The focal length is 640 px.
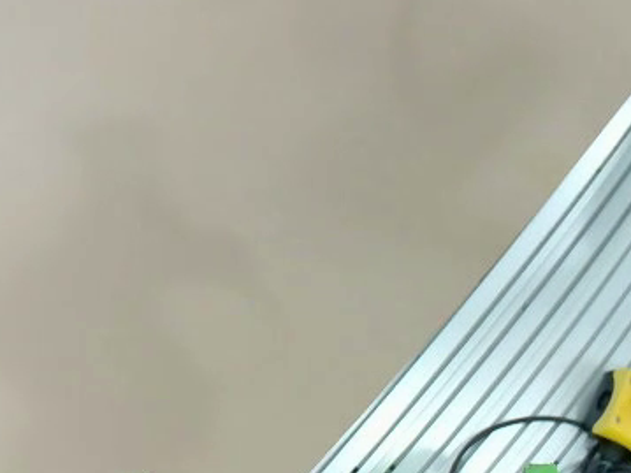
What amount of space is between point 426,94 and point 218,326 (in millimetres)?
290

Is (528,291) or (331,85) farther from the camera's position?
(528,291)

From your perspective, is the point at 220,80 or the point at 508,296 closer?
the point at 220,80

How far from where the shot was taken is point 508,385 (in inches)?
26.99

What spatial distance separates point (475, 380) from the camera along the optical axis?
686 millimetres

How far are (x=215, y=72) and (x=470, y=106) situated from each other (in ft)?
0.801

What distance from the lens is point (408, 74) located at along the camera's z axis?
1.965 ft

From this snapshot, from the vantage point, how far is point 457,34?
1.995 ft

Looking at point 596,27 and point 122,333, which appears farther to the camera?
point 596,27

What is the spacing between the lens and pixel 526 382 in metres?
0.687

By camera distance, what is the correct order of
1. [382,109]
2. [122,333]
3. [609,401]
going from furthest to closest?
1. [609,401]
2. [382,109]
3. [122,333]

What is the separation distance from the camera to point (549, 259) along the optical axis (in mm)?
712

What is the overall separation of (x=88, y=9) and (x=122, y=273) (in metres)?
0.279

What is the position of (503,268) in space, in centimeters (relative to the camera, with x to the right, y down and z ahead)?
(21.4, 3.4, 70.8)

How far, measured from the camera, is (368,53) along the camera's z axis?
60.2 centimetres

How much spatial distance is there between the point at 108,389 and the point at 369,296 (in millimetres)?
250

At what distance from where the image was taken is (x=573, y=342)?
27.43 inches

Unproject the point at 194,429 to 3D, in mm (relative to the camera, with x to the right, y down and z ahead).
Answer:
(-108, 168, 538)

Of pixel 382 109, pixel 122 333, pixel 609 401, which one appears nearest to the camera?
pixel 122 333

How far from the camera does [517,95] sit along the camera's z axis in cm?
59.8

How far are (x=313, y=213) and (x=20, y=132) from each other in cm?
30.2

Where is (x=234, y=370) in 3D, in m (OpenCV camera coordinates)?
(-0.071, 0.116, 0.548)

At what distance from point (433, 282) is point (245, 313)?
0.557 ft
